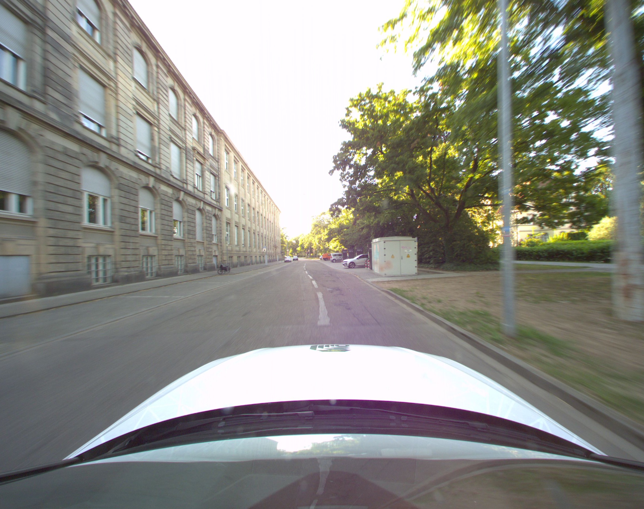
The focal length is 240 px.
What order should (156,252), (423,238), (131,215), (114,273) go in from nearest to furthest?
(114,273) → (131,215) → (156,252) → (423,238)

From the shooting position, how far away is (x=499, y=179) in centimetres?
421

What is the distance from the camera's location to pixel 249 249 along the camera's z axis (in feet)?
130

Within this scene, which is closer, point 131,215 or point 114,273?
point 114,273

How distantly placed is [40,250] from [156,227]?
282 inches

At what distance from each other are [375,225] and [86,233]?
2529cm

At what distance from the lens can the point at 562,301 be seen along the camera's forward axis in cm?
571

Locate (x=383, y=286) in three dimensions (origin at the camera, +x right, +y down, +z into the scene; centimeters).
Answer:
(259, 148, 1090)

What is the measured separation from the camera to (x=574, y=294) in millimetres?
6212

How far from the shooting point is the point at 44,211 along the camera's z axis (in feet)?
30.6

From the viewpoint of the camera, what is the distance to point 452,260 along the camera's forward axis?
17472mm

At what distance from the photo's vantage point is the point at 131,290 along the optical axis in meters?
11.1

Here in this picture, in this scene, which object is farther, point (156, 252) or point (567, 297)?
point (156, 252)

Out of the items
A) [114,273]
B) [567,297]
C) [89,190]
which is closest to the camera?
[567,297]

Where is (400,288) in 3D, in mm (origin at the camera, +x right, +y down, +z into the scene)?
(2894, 1364, 9427)

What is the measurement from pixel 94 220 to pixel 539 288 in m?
20.3

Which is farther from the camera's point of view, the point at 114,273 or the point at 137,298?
the point at 114,273

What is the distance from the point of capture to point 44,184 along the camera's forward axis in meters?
9.35

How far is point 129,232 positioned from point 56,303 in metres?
6.49

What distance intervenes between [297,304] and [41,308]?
25.6 ft

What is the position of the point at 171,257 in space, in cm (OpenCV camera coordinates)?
(-1123, 31, 1744)

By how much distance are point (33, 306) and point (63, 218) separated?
4.24 meters

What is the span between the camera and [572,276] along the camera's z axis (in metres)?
8.69
